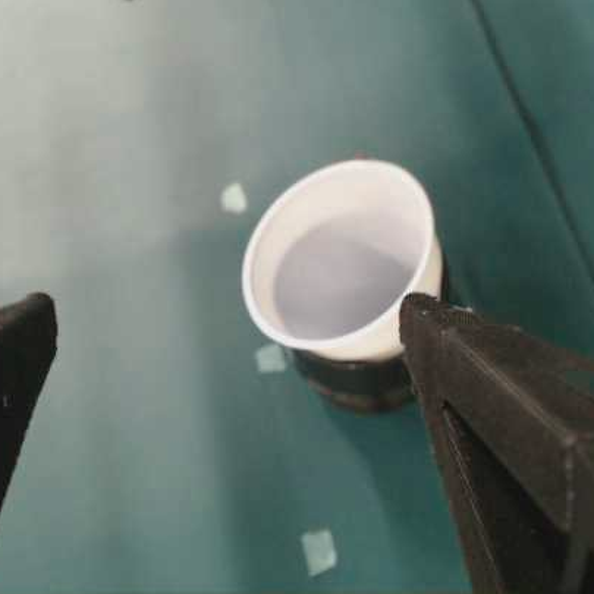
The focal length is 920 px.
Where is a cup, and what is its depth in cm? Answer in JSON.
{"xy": [343, 244], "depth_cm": 39.6}
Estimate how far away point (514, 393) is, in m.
0.08
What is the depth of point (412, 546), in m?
0.39
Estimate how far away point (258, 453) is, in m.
0.42
